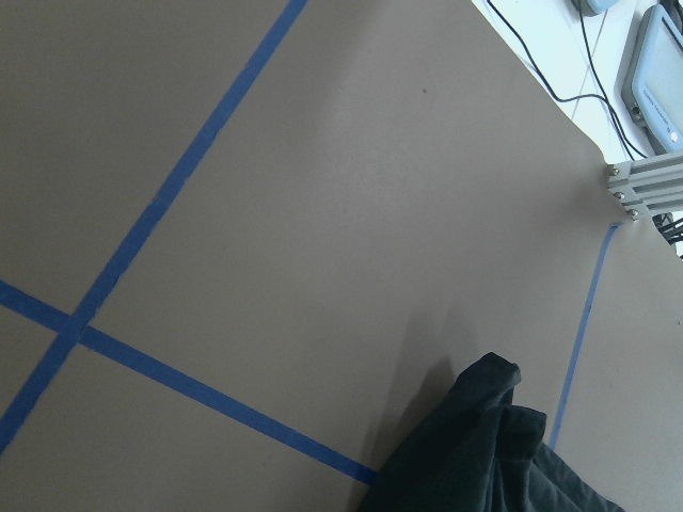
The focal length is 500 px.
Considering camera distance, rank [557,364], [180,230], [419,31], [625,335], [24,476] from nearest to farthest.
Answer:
[24,476], [180,230], [419,31], [557,364], [625,335]

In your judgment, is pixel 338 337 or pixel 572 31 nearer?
pixel 338 337

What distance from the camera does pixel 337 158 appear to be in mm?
352

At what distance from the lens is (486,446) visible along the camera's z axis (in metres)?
0.353

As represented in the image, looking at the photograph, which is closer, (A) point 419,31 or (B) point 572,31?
(A) point 419,31

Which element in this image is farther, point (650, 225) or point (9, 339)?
point (650, 225)

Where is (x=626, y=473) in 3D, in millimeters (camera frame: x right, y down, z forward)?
(296, 223, 513)

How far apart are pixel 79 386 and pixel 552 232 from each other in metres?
0.420

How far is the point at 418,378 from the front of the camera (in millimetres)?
375

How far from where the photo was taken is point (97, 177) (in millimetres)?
265

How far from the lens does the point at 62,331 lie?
249 millimetres

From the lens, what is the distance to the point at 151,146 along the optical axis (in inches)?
11.09

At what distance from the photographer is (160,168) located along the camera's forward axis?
283 millimetres

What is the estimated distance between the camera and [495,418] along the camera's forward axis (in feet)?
1.211

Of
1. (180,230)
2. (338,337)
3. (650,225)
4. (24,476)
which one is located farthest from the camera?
(650,225)

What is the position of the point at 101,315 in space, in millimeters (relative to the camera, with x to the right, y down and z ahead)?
(-126, 29, 260)

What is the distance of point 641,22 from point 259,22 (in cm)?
81.8

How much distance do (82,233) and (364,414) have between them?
0.697 ft

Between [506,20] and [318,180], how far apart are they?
0.466 metres

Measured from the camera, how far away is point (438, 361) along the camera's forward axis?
38.7cm

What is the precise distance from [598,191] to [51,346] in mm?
523

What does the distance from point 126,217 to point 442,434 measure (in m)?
0.261

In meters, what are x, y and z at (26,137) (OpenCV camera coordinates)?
(-0.158, -0.061, 0.248)
